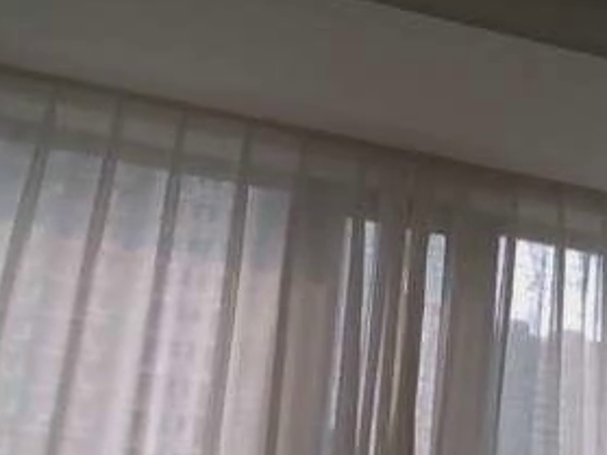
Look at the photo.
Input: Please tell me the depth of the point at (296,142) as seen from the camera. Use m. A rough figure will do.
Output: about 2.7 m
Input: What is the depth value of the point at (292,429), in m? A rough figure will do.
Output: about 2.4 m
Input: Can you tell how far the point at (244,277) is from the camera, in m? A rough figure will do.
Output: about 2.6 m
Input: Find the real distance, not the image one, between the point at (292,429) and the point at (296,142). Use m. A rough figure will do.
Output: about 0.9 m
